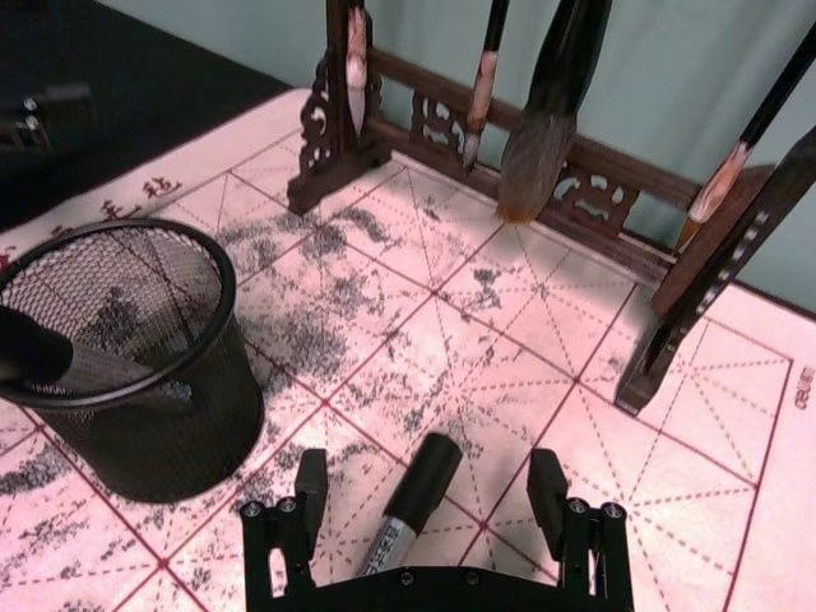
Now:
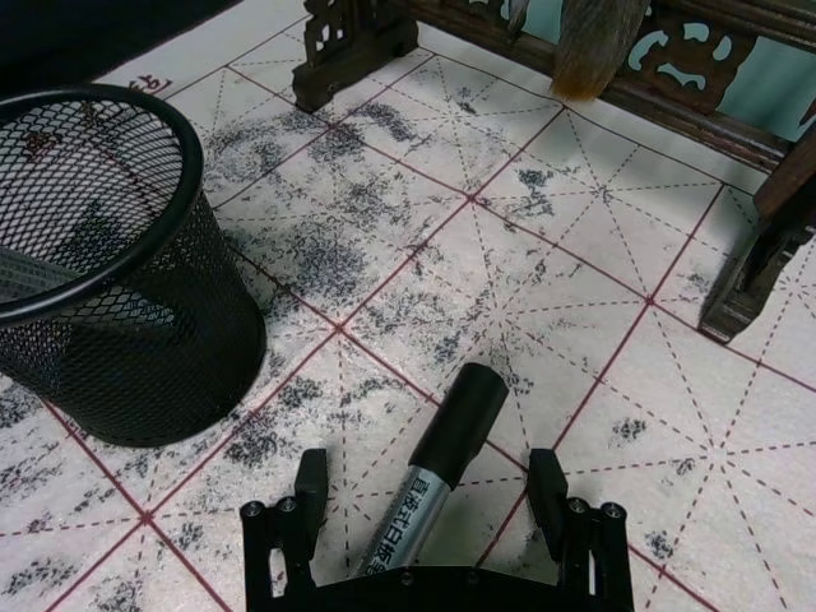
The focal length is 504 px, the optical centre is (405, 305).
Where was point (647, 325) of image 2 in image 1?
[573, 401]
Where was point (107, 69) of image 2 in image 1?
[126, 172]
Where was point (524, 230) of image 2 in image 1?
[477, 320]
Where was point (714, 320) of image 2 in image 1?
[625, 397]
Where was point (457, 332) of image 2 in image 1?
[421, 405]
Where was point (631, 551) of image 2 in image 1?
hidden
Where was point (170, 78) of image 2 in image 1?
[180, 181]
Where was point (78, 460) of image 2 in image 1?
[103, 515]
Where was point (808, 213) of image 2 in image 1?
[684, 318]
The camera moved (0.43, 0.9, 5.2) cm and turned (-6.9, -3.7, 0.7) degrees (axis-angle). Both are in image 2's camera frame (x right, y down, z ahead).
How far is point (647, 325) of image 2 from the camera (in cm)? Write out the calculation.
Same point in image 1: (573, 401)
Lens distortion: small
Corrected for the turn = (573, 401) rotated by (6.9, 3.7, -0.7) degrees = (608, 338)
Parallax in x = 608 - 647 = -39 px
Pixels from centre = 608 - 405 = 203 px
Depth = (focal length * move right - pixels from centre * move ahead) / parallax = (504 * 0.43 - 203 * 5.2) / (-39) = (216.72 - 1055.6) / (-39) = -838.88 / (-39) = 21.5 cm
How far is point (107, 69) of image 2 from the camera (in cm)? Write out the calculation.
Same point in image 1: (126, 172)
Lens distortion: small
Corrected for the turn = (126, 172) rotated by (6.9, 3.7, -0.7) degrees = (155, 114)
Parallax in x = 155 - 107 = 48 px
Pixels from centre = 155 - 405 = -250 px
Depth = (focal length * move right - pixels from centre * move ahead) / parallax = (504 * 0.43 - (-250) * 5.2) / 48 = (216.72 - (-1300)) / 48 = 1516.72 / 48 = 31.6 cm
